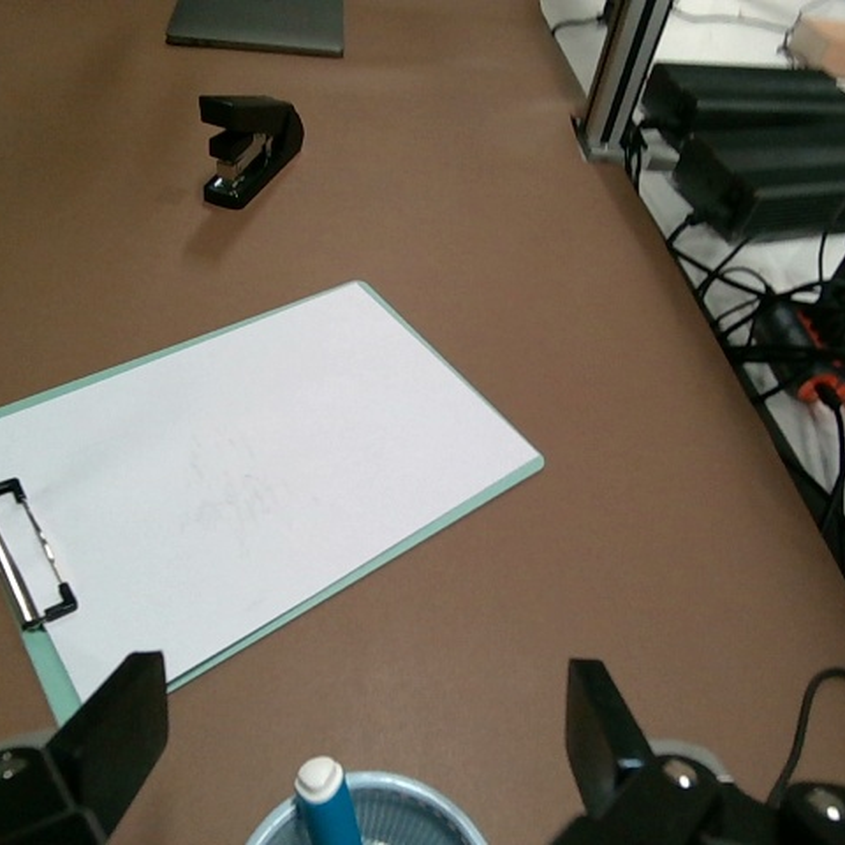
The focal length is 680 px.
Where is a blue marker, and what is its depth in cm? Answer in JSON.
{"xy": [321, 787], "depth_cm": 20.4}
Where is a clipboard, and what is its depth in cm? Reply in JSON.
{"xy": [176, 500], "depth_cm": 39.6}
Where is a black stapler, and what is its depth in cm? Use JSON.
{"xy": [263, 136], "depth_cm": 61.1}
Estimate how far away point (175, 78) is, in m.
0.755
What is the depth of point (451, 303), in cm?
55.0
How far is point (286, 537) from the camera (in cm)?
38.9
